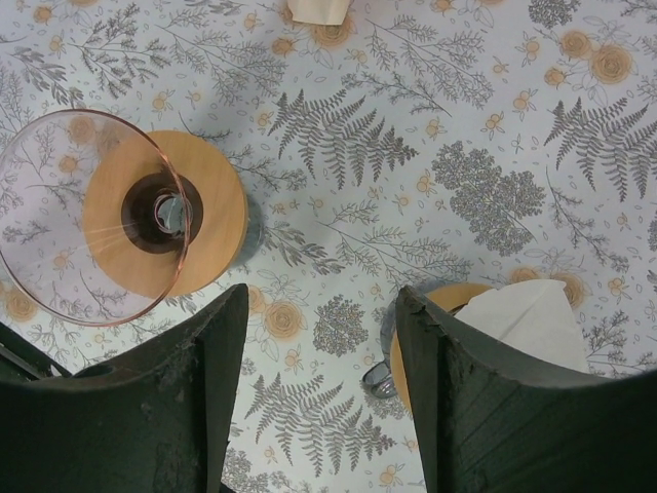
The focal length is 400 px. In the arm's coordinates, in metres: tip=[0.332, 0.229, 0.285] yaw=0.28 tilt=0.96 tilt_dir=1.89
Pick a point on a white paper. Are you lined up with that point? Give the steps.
White paper: at (528, 315)
Spot straight below the gripper: (337, 283)
Gap right in the image ≈ 0.116 m
Gap up in the image ≈ -0.018 m
Image right, in the arm's axes = (cos(yaw), sin(yaw)) = (cos(0.28), sin(0.28)) = (0.961, 0.276)
Image up, in the arm's axes = (-sin(yaw), cos(yaw)) = (-0.276, 0.961)
Move = gap right × image right + gap up × image up = 0.116 × (0.961, 0.276) + (-0.018) × (-0.276, 0.961) = (0.116, 0.015) m
Goal = tip + move = (0.332, 0.229) + (0.116, 0.015) = (0.448, 0.244) m
Length of the move = √(0.116² + 0.015²) = 0.117 m
Lined up (within 0.02 m)? 0.117 ≥ 0.02, so no
